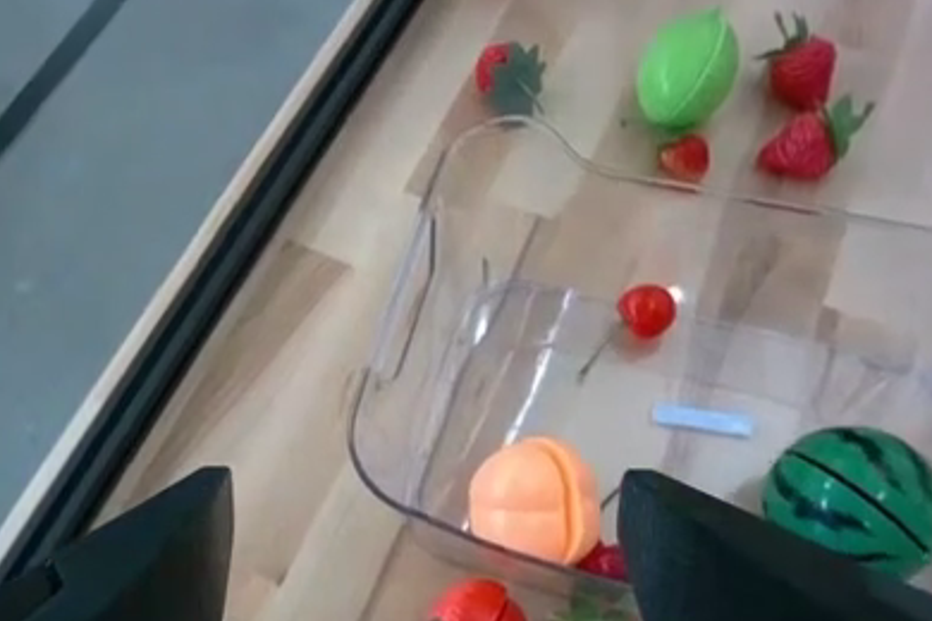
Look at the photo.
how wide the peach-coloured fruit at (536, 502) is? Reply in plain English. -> I'd estimate 0.050 metres.
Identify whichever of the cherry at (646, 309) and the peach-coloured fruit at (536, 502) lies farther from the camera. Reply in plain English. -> The cherry, I'd say.
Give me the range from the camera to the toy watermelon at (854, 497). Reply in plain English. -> About 0.281 metres from the camera.
